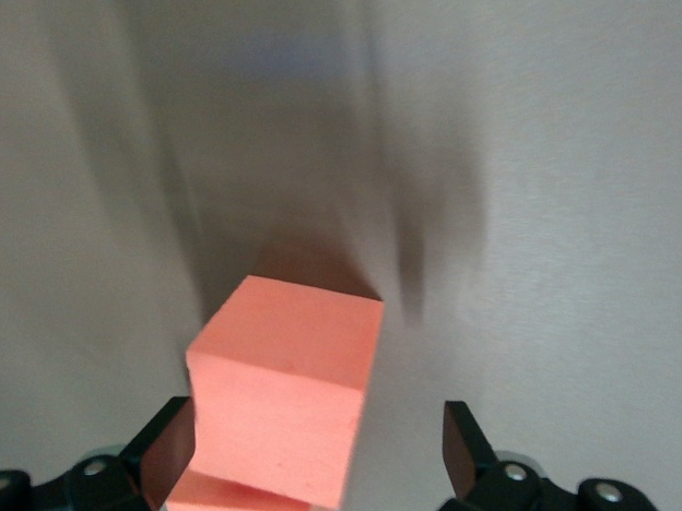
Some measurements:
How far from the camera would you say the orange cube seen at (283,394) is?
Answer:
About 0.136 metres
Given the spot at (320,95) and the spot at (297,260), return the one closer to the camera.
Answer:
The spot at (320,95)
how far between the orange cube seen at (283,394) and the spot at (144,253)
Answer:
About 0.105 metres
